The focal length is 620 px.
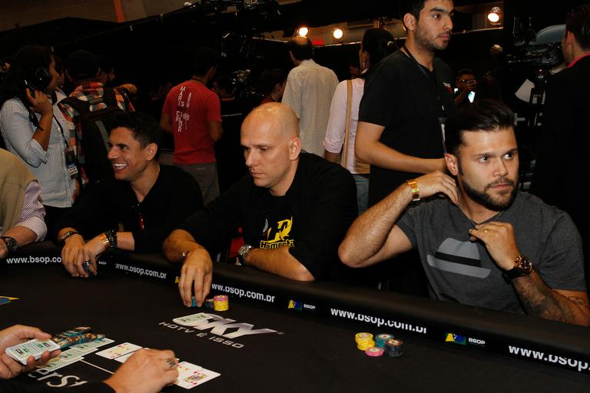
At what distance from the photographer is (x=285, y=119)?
8.47 ft

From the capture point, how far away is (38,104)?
3.55 m

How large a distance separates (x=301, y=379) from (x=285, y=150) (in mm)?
1250

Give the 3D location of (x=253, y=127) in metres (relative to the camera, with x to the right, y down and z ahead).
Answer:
(-0.17, -0.29, 2.55)

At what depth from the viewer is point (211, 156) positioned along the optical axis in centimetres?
506

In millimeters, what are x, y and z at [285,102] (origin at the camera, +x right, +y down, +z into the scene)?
(-70, -684, 4500)

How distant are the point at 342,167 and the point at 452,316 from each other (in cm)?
105

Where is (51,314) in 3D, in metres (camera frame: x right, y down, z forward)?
(-0.82, 0.40, 2.09)

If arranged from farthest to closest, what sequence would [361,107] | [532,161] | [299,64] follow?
[532,161] > [299,64] > [361,107]

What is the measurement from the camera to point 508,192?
78.6 inches

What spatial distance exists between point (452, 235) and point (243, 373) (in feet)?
3.03

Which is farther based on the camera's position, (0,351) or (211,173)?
(211,173)

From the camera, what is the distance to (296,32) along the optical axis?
10.1 metres

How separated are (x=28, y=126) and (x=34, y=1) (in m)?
10.5

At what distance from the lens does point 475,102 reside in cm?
218

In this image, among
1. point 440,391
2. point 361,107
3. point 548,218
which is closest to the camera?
point 440,391

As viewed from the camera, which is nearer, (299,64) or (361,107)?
(361,107)

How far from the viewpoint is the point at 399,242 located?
226cm

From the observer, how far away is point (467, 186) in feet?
6.81

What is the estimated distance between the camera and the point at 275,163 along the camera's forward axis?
2.54 m

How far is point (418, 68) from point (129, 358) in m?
1.84

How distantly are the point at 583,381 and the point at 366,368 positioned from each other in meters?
0.50

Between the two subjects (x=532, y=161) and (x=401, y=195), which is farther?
(x=532, y=161)
